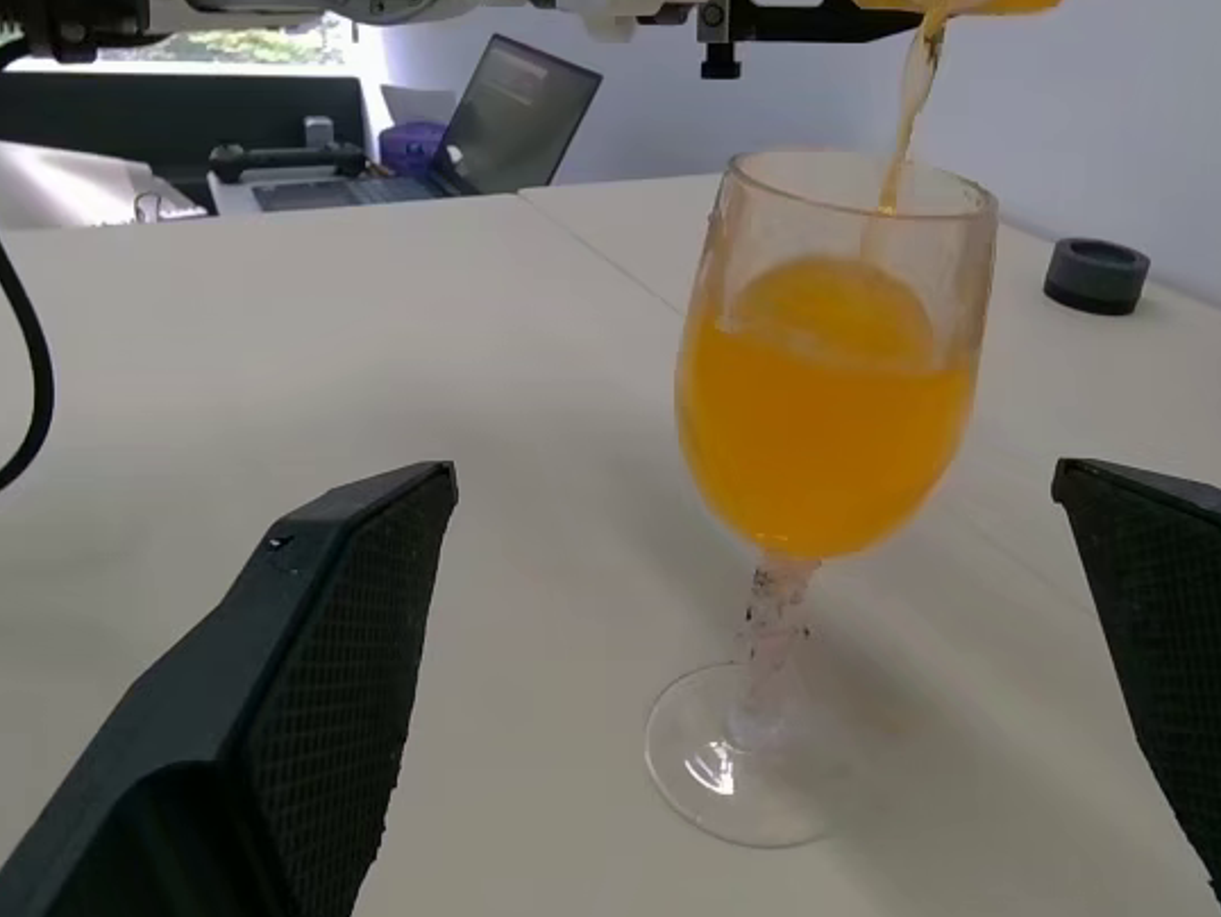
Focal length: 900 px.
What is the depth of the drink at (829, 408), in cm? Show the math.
Actual size ≈ 6.2 cm
Endpoints: (679, 390), (963, 425)
Apparent size = √((963 − 679)² + (425 − 390)²) = 286 px
Depth = focal length × actual size ÷ apparent size = 900 × 6.2 ÷ 286 = 19.5 cm
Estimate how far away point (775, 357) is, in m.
0.180
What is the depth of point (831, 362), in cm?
17.6
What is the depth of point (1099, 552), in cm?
9.5
